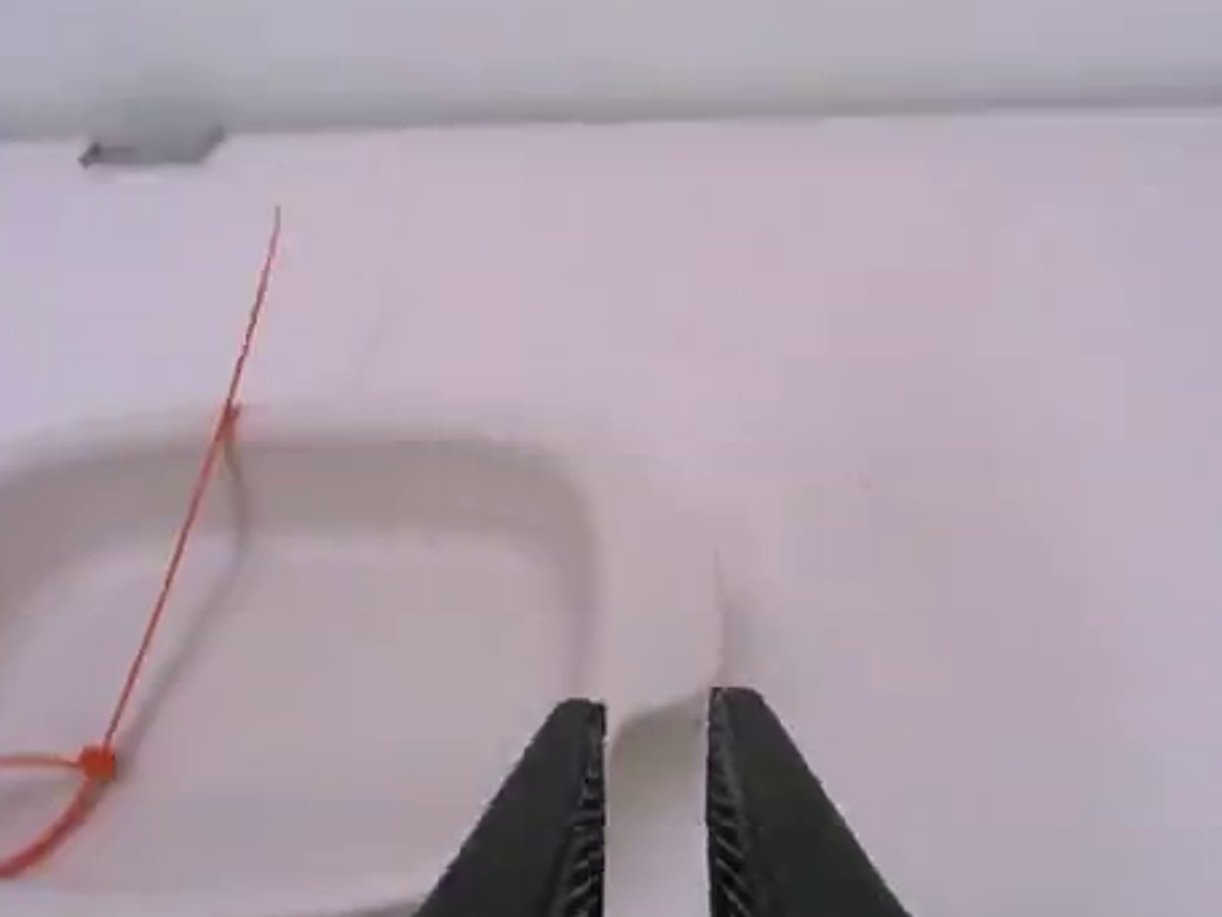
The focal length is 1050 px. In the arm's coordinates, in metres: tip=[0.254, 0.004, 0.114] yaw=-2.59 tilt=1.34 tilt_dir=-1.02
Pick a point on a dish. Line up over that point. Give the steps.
Dish: pixel (330, 653)
Where the gripper would land: below the image
Error right in the image: about -0.094 m
Error up in the image: about 0.124 m
Image right, in the arm's axes = (cos(yaw), sin(yaw)) = (cos(-2.59), sin(-2.59)) = (-0.852, -0.524)
Image up, in the arm's axes = (-sin(yaw), cos(yaw)) = (0.524, -0.852)
Move = error right * image right + error up * image up = -0.094 * (-0.852, -0.524) + 0.124 * (0.524, -0.852) = (0.145, -0.056) m
Goal = tip + move = (0.254, 0.004) + (0.145, -0.056) = (0.399, -0.052) m
Distance to move = sqrt(0.145^2 + (-0.056)^2) = 0.155 m
Lined up before the move (within 0.02 m)? 0.155 >= 0.02, so no
